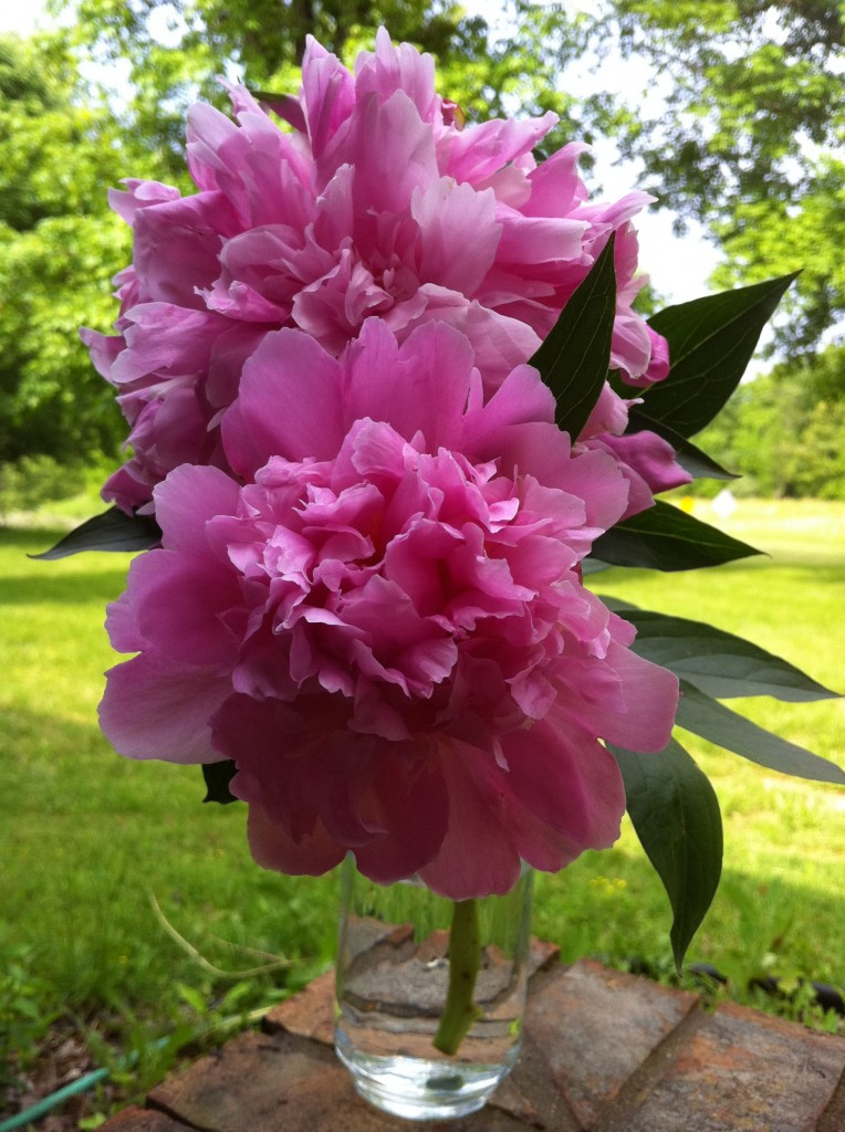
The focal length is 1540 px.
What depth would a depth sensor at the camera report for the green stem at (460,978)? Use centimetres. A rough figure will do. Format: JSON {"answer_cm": 54}
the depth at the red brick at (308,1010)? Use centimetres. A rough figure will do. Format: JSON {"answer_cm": 66}
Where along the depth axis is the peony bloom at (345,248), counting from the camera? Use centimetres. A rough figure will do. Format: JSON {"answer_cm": 42}
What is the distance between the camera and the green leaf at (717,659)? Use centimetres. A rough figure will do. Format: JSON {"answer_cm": 53}
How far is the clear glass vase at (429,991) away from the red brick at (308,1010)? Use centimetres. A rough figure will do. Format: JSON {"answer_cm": 12}
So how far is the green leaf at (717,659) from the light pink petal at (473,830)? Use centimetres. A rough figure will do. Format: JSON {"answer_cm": 15}
